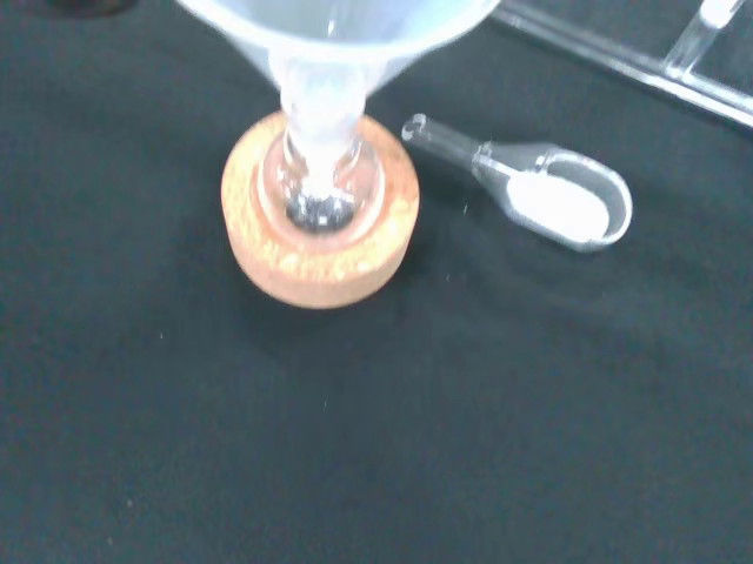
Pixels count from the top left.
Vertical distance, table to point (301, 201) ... 3.6cm.
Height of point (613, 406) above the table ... 0.0cm.
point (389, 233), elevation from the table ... 2.8cm.
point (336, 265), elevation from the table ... 2.7cm.
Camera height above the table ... 28.4cm.
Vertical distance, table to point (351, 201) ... 3.7cm.
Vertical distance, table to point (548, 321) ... 0.0cm.
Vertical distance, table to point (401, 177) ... 3.0cm.
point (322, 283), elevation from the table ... 2.5cm.
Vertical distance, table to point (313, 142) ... 7.4cm.
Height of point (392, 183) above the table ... 3.1cm.
